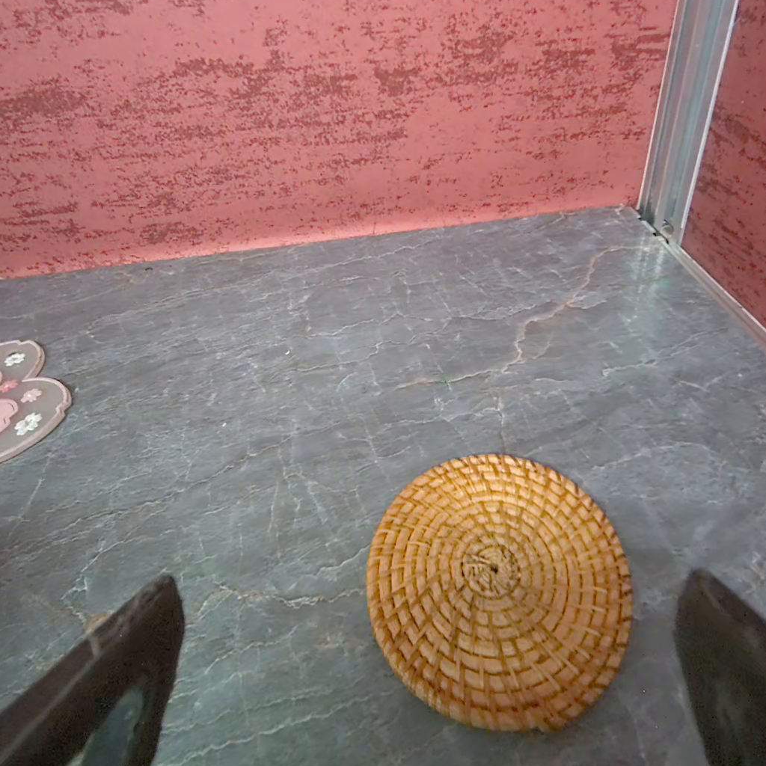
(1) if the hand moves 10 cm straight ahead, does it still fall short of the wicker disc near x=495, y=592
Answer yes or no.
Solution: no
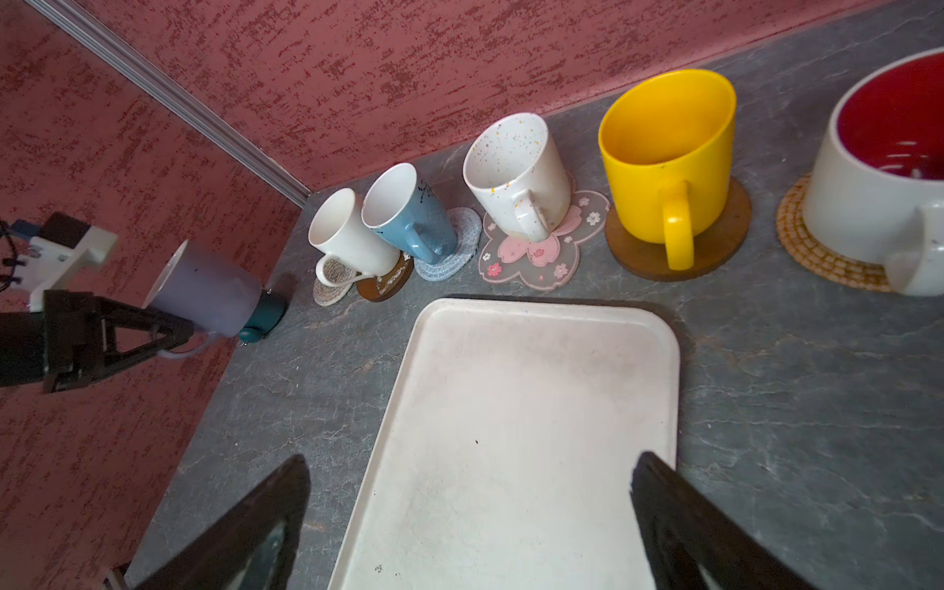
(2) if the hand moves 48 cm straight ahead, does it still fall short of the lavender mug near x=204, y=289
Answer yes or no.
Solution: no
